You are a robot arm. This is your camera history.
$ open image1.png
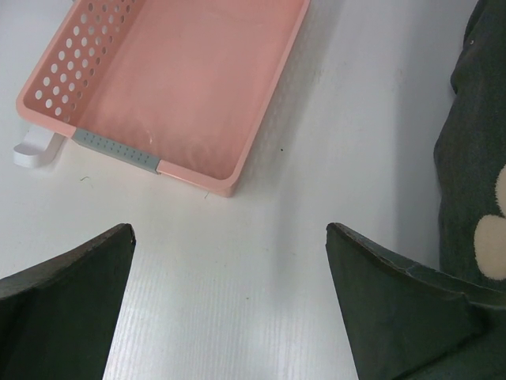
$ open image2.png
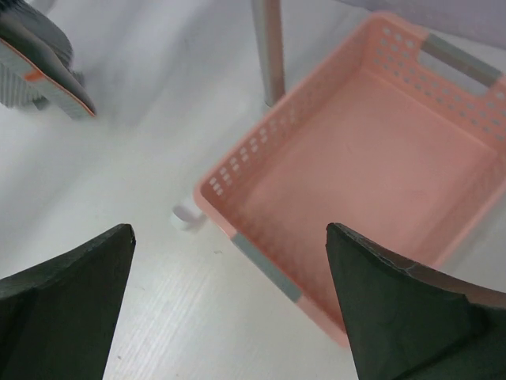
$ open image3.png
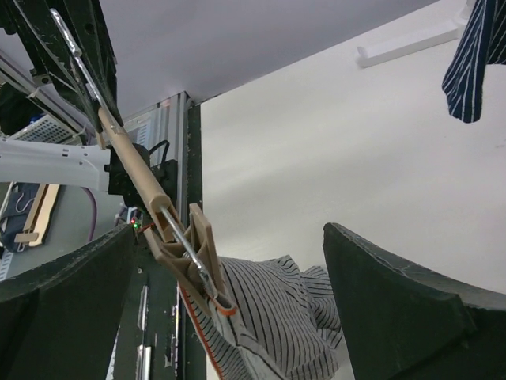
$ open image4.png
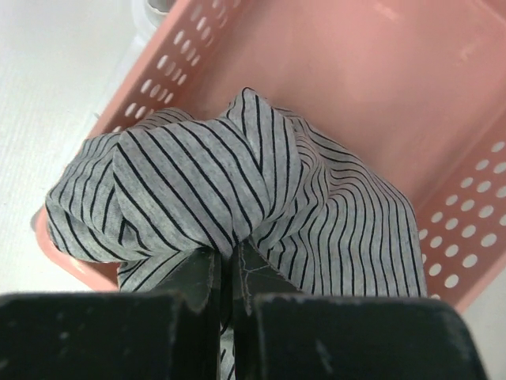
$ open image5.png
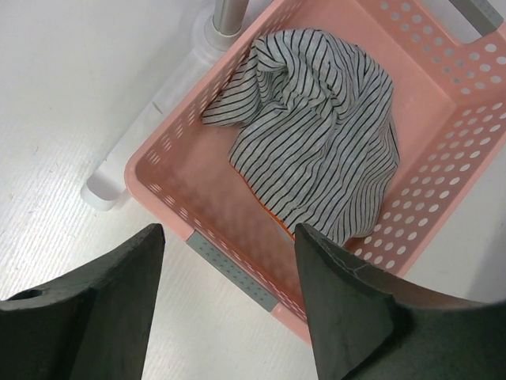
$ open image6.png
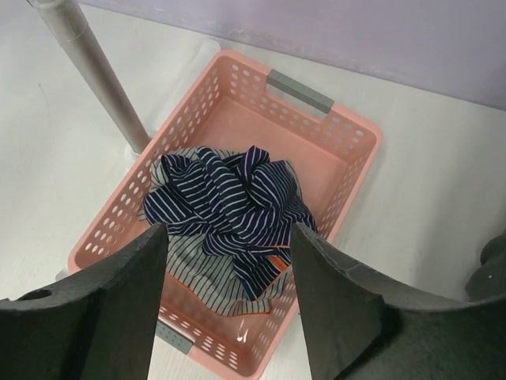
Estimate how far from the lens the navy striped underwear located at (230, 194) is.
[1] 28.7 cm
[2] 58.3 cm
1
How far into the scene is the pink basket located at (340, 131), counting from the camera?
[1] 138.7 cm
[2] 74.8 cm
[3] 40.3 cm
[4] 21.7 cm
3
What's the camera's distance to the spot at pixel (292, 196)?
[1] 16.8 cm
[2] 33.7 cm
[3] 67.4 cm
2
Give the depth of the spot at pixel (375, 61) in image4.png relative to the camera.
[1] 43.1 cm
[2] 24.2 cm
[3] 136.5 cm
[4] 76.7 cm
2
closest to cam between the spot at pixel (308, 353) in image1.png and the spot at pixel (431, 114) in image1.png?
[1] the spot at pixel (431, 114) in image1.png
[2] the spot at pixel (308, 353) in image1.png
2
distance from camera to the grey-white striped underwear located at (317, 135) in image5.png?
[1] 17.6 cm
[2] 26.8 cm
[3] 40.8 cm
2
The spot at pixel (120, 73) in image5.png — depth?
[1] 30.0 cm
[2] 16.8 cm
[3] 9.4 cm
1
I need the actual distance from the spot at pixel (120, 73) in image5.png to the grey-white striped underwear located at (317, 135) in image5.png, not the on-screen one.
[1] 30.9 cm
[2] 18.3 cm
2
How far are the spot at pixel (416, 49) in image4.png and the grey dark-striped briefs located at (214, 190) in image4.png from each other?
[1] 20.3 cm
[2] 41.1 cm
1
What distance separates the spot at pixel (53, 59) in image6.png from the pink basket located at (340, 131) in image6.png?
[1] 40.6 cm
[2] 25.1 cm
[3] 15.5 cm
1
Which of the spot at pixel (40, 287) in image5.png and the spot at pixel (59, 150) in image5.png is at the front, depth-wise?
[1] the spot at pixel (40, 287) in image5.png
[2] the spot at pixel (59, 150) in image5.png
1
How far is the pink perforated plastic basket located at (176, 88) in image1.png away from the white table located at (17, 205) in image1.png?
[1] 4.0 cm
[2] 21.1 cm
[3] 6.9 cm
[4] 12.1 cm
2
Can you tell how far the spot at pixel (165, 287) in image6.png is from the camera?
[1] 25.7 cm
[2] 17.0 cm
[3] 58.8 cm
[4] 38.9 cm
4
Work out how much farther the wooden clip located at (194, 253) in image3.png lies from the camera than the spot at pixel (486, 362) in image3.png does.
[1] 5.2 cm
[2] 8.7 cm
2
